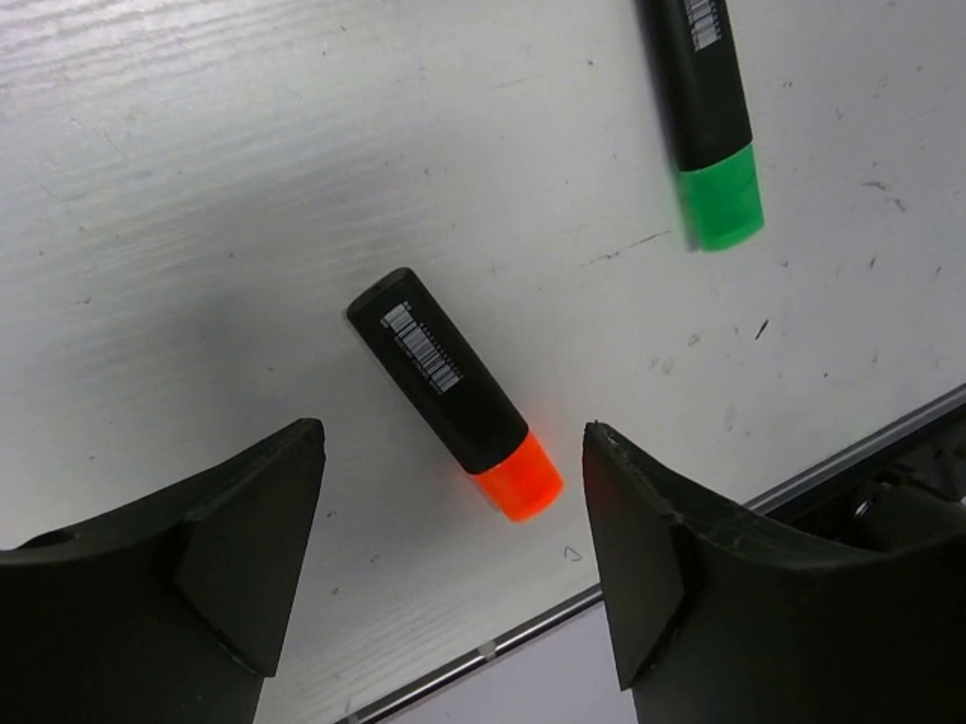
the orange-capped highlighter located at (420,347) side relative to gripper (left/right) ... Left
depth reading for the orange-capped highlighter located at (420,347) ... 0.181 meters
